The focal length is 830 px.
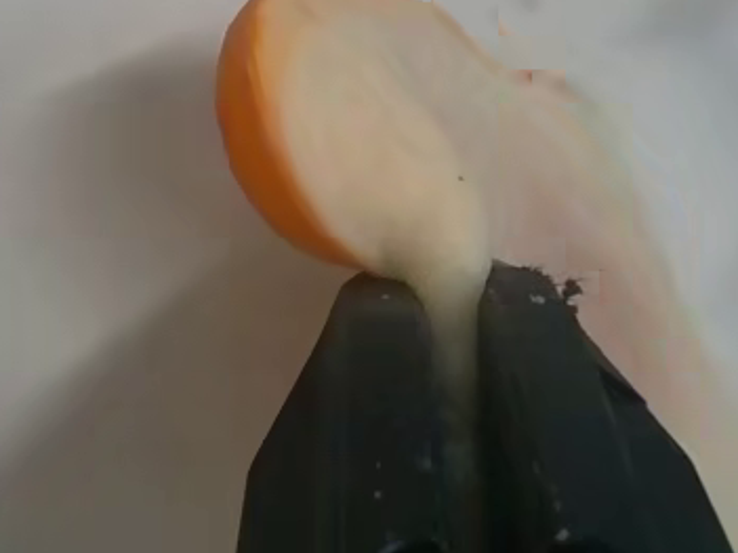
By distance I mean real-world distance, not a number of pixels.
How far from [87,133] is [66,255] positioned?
0.059 feet

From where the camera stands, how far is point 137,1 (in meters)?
0.126

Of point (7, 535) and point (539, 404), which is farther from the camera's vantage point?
point (7, 535)

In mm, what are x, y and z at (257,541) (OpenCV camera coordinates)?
(-8, 20, 64)

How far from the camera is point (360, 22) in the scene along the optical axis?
107 millimetres

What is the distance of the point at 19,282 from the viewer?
4.05 inches

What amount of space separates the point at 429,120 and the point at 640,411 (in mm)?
48

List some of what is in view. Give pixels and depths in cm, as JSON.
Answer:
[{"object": "crust", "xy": [322, 97], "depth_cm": 9.5}]

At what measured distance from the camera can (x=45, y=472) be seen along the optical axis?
0.325 ft

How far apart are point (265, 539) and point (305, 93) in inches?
1.98

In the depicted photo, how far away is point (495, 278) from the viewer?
0.088 m

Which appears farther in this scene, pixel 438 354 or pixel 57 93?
pixel 57 93

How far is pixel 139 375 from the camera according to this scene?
107 mm

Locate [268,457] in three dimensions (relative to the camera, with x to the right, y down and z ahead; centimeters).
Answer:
(-0.8, 1.5, 7.1)

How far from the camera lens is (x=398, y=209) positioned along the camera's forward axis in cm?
9.1

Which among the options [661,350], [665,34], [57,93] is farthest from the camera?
[665,34]

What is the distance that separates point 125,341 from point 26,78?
39 mm

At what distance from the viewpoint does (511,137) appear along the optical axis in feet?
0.412
